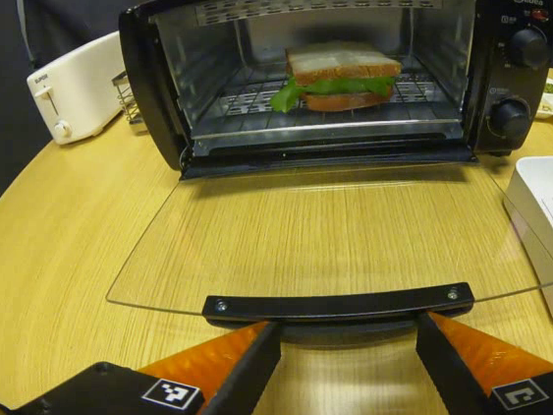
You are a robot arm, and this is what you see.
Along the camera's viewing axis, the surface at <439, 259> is 185 mm out.
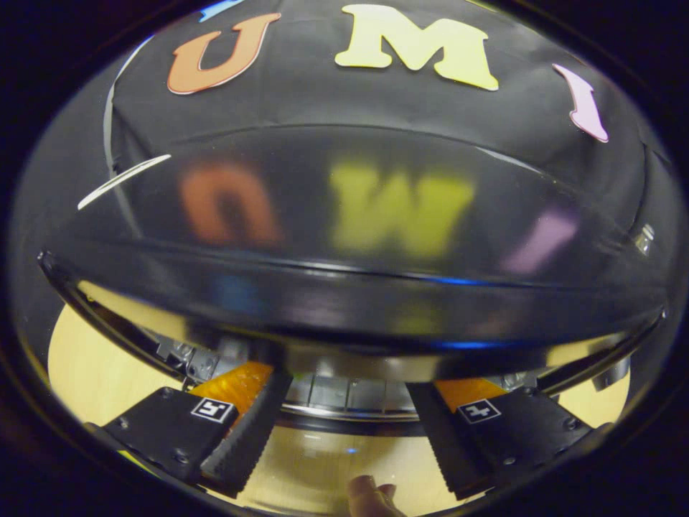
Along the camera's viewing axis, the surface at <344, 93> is 313 mm out.
